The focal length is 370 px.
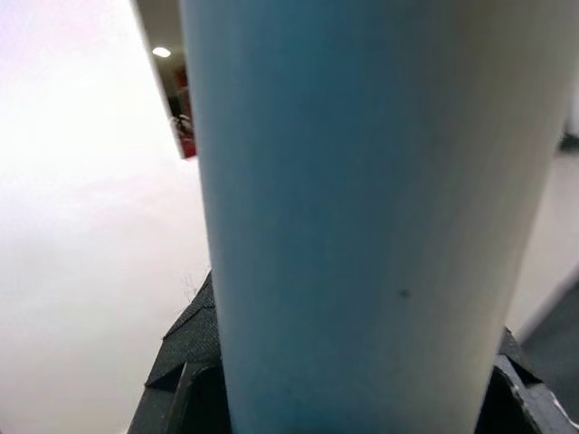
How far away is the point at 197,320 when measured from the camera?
7.6cm

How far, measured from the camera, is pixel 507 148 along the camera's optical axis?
0.169 ft

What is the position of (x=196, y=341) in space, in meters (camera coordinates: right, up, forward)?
(-0.018, -0.024, 0.069)

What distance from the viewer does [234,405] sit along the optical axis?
6.4cm

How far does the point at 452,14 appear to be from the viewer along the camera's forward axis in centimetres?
4.8

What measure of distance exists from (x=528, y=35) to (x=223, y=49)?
0.04 m

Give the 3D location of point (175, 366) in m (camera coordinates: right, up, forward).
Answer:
(-0.021, -0.028, 0.066)

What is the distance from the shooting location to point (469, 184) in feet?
0.17

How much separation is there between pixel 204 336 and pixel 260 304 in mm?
19

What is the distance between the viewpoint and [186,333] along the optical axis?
0.242 feet

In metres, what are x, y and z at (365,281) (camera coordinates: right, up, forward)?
(0.011, -0.010, 0.054)

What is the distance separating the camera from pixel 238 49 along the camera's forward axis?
0.05 meters

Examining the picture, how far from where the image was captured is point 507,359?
0.07 meters

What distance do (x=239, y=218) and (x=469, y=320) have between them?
0.130 ft

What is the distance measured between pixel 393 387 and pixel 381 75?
4.8cm

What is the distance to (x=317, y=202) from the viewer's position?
52 millimetres

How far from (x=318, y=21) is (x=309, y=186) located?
22 millimetres
